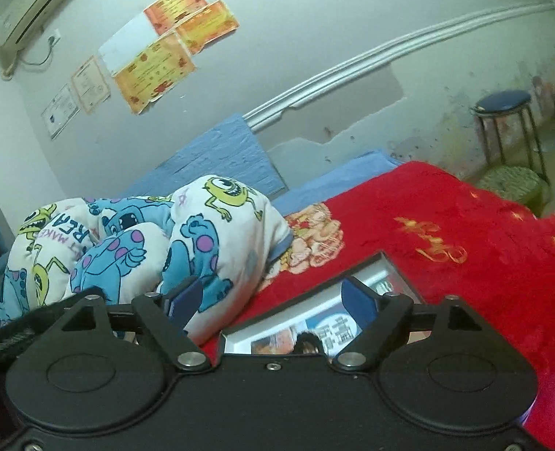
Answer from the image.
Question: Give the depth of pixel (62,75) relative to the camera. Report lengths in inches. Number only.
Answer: 37

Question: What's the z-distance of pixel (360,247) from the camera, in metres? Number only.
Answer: 0.50

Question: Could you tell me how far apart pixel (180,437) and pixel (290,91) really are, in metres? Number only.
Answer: 1.18

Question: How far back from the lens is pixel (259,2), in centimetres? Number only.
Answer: 88

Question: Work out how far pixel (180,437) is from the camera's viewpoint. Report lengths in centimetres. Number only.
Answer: 3

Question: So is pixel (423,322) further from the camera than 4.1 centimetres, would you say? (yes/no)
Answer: Yes.

